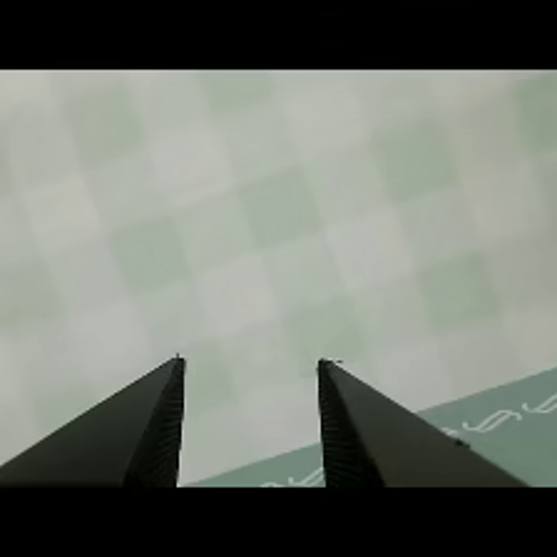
Estimate the true distance between the spot at (167, 287) and the spot at (115, 167). [cm] Number only. 7.2
Is the spot at (167, 287) less than 20 cm out from the lens? Nope.
Guess how far the spot at (177, 322) is from the lens. [cm] Number only. 33.5
Compute the depth of the spot at (172, 317) in camera coordinates. [cm] Number only. 33.5
What's the camera depth reading for the spot at (115, 167) (cm)? Number only. 33.1
